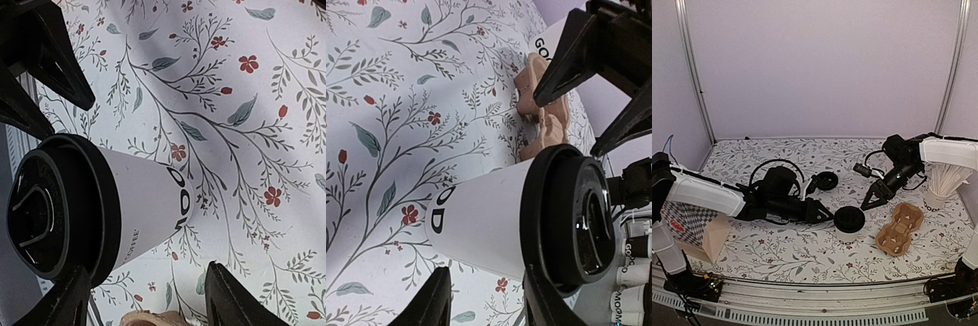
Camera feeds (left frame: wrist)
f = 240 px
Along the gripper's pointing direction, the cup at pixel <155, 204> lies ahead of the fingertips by 2.0 inches.
